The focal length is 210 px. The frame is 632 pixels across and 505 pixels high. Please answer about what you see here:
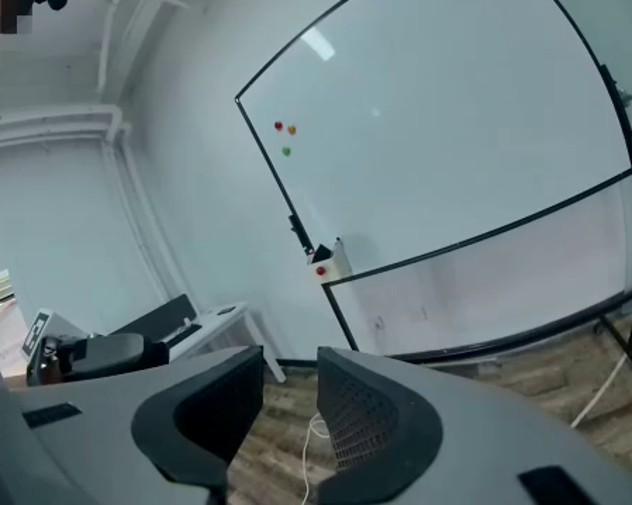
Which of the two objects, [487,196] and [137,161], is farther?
[137,161]

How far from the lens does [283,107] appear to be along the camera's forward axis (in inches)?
26.39

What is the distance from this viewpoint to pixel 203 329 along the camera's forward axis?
1281 millimetres

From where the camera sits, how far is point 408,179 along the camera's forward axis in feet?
1.960

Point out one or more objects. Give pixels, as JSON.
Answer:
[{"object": "white cable", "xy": [306, 484]}]

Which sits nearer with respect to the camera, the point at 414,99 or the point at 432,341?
the point at 414,99

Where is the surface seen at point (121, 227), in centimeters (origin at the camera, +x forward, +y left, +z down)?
(137.6, 165.2, -20.3)

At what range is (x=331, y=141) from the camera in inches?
25.66

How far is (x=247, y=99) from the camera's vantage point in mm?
713

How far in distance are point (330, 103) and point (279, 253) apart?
0.961 metres

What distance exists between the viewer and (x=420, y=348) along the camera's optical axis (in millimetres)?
1183

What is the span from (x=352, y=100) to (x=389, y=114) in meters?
0.124

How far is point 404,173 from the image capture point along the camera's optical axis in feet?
1.958

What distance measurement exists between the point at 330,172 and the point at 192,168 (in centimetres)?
137.6

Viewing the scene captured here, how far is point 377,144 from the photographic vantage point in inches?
23.47

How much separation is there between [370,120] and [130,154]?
226.4 cm

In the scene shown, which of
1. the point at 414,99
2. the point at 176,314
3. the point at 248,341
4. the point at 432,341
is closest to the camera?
the point at 414,99

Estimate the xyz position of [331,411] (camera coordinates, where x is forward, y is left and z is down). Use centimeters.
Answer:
(9.7, -1.0, 8.2)
